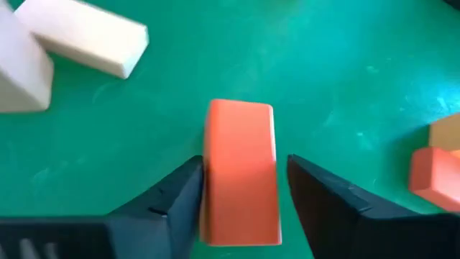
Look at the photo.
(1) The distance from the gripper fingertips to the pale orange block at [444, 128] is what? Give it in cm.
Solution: 13.6 cm, roughly.
